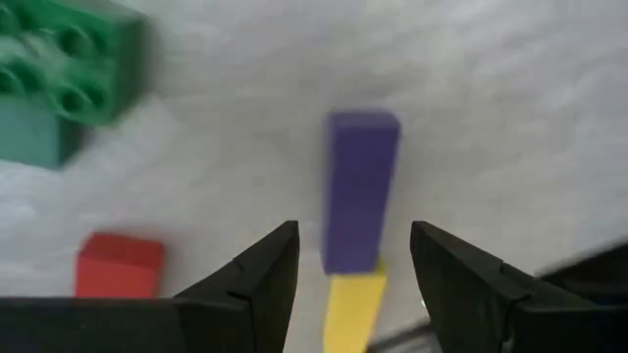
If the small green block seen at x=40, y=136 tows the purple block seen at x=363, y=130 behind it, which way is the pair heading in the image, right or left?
left
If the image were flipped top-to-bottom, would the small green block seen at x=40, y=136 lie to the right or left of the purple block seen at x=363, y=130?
left
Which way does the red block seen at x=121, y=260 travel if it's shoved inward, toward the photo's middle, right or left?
right
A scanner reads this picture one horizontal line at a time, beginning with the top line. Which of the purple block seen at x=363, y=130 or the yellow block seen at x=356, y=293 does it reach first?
the purple block
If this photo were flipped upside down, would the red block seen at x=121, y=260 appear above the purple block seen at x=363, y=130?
yes
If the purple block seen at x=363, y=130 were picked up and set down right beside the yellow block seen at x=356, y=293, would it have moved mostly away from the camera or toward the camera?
away from the camera
